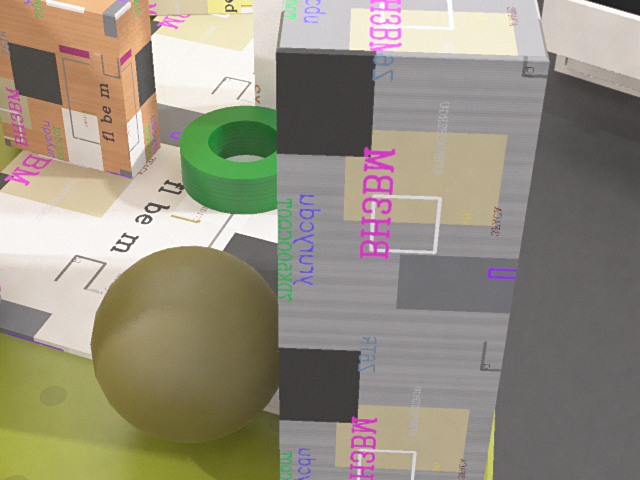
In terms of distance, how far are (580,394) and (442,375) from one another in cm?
119.2

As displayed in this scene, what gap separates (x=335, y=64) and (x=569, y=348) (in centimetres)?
131.7

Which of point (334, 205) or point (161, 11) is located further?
point (161, 11)

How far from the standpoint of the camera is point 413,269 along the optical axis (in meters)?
0.29

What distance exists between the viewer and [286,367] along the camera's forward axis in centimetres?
31.3

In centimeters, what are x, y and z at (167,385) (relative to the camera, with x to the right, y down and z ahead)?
(-4.8, 4.6, 37.4)

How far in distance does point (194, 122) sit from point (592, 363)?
3.496 ft

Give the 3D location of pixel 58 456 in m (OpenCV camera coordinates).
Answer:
(-0.091, 0.075, 0.413)

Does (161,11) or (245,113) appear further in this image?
(161,11)

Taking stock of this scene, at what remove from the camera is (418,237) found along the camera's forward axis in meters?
0.28

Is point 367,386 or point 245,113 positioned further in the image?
point 245,113

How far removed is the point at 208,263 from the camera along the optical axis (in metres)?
0.39

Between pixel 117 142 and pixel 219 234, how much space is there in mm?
64

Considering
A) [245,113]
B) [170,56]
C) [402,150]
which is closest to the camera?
[402,150]

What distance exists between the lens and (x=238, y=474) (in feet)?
1.34

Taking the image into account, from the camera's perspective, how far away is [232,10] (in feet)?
2.13

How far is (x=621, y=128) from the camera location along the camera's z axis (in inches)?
75.25

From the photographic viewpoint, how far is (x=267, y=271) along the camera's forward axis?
48.6 cm

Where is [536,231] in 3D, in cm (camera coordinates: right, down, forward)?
(30.9, -1.2, 170.4)

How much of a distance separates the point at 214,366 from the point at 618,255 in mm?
1368

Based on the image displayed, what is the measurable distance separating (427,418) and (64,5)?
25.6 centimetres

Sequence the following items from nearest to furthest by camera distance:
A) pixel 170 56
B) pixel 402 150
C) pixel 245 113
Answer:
pixel 402 150 → pixel 245 113 → pixel 170 56

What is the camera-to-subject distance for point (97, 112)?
516 mm
